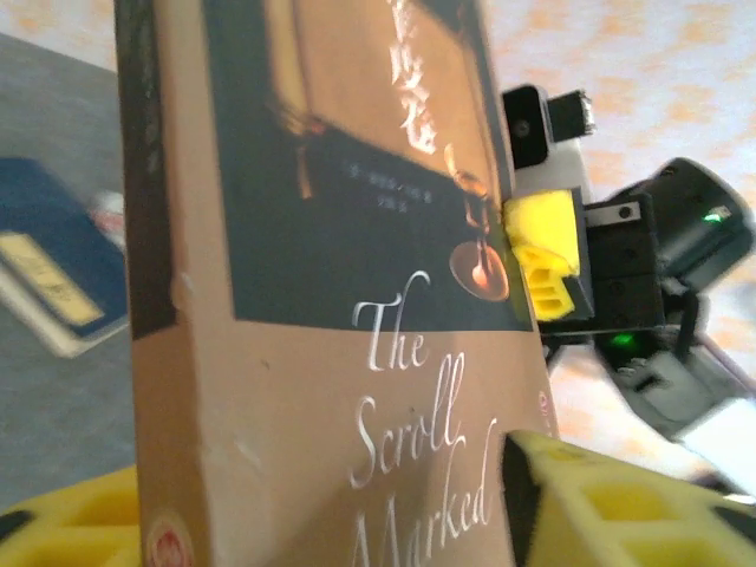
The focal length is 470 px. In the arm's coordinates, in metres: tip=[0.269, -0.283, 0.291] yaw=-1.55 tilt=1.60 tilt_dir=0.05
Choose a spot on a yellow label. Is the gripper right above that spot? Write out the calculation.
Yellow label: pixel (19, 248)
Spot straight below the gripper: (378, 456)
Gap right in the picture ≈ -0.153 m
Gap up in the picture ≈ 0.278 m
Picture right, in the arm's axes = (cos(yaw), sin(yaw)) = (cos(-1.55), sin(-1.55)) = (0.021, -1.000)
Picture up, in the arm's axes = (-sin(yaw), cos(yaw)) = (1.000, 0.021)
Move = gap right × picture right + gap up × picture up = -0.153 × (0.021, -1.000) + 0.278 × (1.000, 0.021) = (0.275, 0.159) m
Goal = tip + move = (0.269, -0.283) + (0.275, 0.159) = (0.544, -0.124) m
Distance to move = √(0.275² + 0.159²) = 0.318 m
Lined up (within 0.02 m)? 0.318 ≥ 0.02, so no
